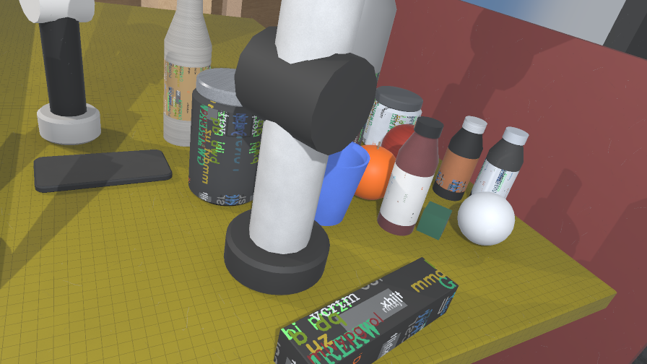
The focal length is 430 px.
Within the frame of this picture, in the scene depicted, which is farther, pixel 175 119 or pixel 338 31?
pixel 175 119

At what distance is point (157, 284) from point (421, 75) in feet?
3.054

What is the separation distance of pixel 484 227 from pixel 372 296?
20.3cm

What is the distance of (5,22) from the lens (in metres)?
0.917

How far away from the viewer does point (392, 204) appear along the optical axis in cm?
50.6

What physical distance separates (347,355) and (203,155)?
266 mm

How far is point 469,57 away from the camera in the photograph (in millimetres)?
989

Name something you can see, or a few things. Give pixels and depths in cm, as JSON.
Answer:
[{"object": "ball", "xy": [486, 218], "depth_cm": 50.0}, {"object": "box", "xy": [369, 318], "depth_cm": 34.5}, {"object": "bottle", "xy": [502, 164], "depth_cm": 57.3}, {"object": "phone", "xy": [100, 170], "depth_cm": 50.2}]

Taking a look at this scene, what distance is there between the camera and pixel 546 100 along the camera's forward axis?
83.5 cm

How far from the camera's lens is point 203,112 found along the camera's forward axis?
44.4cm

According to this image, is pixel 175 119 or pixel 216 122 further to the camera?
pixel 175 119

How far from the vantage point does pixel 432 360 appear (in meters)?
0.370

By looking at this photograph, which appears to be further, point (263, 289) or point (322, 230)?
point (322, 230)

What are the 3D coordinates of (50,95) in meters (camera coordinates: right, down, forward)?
(-0.339, -0.107, 0.530)

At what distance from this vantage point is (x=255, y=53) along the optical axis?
329 millimetres

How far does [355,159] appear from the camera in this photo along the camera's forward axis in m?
0.517

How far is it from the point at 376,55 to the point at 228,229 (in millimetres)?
282

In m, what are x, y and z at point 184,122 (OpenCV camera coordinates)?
(-0.191, -0.082, 0.587)
